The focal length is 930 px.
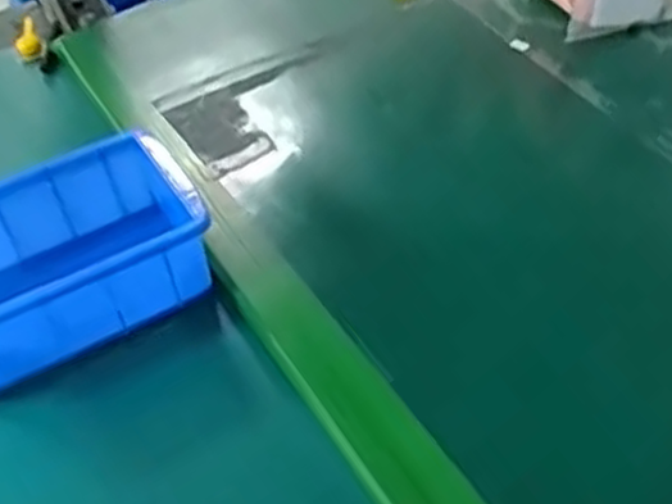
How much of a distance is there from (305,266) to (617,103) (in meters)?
0.23

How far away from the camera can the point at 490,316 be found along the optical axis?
64.5cm

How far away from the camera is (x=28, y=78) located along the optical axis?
24.90 inches

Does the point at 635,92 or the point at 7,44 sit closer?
the point at 635,92

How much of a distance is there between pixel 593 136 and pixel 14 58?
1.278 ft

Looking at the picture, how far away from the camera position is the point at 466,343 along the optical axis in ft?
2.11

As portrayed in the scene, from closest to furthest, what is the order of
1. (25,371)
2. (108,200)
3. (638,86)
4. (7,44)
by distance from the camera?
(25,371)
(108,200)
(638,86)
(7,44)

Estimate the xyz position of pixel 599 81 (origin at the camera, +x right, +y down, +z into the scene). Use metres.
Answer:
(0.171, -0.110, 0.593)

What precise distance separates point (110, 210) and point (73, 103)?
0.551ft

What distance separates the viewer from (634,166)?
0.61m

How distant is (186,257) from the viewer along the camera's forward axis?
459 mm

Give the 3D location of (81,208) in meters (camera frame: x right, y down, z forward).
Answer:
(-0.136, -0.023, 0.511)

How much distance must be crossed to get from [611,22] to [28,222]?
1.220ft

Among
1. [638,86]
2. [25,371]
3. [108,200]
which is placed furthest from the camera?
[638,86]

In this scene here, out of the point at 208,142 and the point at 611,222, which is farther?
the point at 611,222

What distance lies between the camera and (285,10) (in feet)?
2.13

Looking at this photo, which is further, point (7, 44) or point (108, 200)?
point (7, 44)

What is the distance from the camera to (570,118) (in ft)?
2.01

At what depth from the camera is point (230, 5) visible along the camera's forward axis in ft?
2.16

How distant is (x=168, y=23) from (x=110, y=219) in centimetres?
18.8

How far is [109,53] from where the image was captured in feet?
2.08

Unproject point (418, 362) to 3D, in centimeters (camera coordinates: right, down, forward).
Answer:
(5.7, 7.6, 63.6)

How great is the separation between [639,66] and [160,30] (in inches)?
12.73
